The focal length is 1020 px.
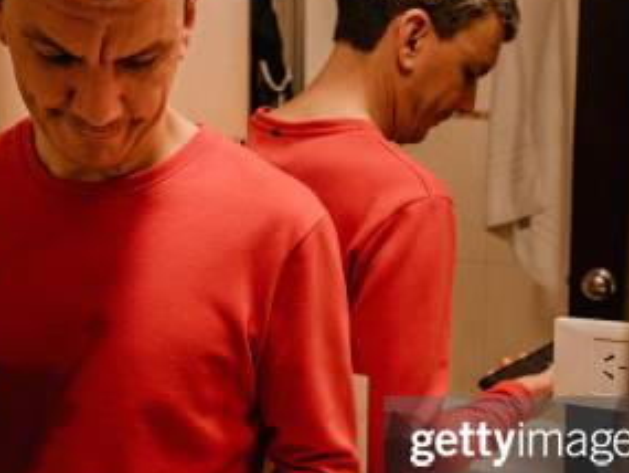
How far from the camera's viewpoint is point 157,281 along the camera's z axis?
39.3 inches

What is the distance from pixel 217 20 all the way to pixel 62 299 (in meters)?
0.44

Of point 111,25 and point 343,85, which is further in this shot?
point 343,85

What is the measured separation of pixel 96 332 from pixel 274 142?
347mm

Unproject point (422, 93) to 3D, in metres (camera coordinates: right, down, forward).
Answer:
(0.12, -0.15, 1.11)

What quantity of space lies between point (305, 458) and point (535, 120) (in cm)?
41

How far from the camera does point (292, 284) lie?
40.0 inches

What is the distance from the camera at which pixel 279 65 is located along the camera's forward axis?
4.06 feet

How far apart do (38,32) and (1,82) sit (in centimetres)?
44

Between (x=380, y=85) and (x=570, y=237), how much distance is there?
0.27 metres

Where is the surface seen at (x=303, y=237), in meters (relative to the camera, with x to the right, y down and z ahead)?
(-0.01, 0.00, 1.03)

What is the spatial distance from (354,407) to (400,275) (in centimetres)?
15

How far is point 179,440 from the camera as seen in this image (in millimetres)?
1007

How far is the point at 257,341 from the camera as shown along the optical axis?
1.02 m

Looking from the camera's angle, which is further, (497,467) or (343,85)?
(343,85)

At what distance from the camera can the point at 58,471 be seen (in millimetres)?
1003

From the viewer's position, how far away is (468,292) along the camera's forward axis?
3.59 ft

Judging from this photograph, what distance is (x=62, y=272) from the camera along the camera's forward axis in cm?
102

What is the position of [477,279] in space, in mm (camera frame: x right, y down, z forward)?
(173, 46, 1086)

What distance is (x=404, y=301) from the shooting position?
112 cm
